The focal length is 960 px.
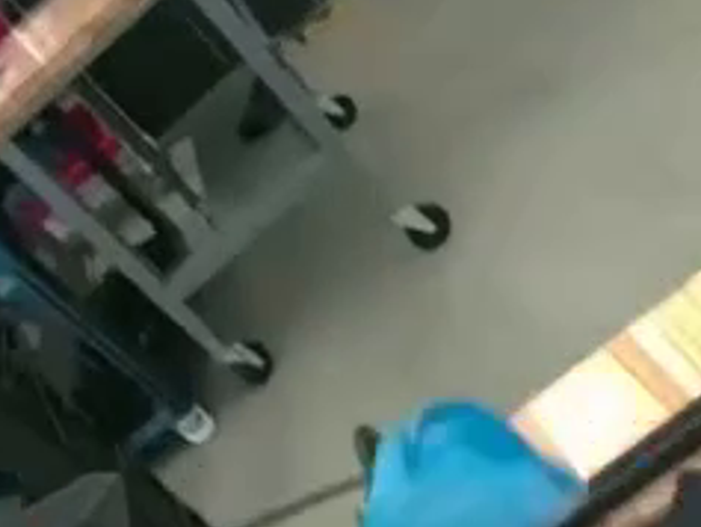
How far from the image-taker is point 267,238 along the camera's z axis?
323.7cm

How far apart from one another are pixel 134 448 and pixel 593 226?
1357mm

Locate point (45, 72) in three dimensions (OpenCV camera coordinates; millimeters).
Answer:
(-689, -427, 2162)

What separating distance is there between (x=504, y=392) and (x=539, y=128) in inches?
36.59

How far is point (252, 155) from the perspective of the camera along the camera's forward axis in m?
2.795

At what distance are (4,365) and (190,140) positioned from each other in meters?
2.912

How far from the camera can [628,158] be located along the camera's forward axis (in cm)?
226.3

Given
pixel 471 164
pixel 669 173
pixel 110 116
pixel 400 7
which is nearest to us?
pixel 669 173

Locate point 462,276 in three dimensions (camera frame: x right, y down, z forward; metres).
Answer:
(0.270, 0.036, 2.346)

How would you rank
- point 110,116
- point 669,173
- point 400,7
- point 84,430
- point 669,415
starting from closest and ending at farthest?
1. point 84,430
2. point 669,415
3. point 669,173
4. point 110,116
5. point 400,7

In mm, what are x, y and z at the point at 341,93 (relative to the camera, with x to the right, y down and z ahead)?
(-40, -650, 3761)

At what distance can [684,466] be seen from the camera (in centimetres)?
57.4

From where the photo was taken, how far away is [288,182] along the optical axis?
2491mm

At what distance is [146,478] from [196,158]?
2694mm

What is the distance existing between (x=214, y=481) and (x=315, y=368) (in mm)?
388

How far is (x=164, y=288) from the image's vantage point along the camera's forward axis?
7.919 ft

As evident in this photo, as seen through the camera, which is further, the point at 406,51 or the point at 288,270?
the point at 406,51

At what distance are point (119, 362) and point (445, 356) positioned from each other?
0.893m

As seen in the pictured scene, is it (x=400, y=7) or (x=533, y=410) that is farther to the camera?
(x=400, y=7)

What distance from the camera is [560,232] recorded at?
2.221 m

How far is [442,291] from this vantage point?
2359mm

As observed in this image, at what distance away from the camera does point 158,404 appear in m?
2.560

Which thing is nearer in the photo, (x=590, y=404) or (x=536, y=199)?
(x=590, y=404)
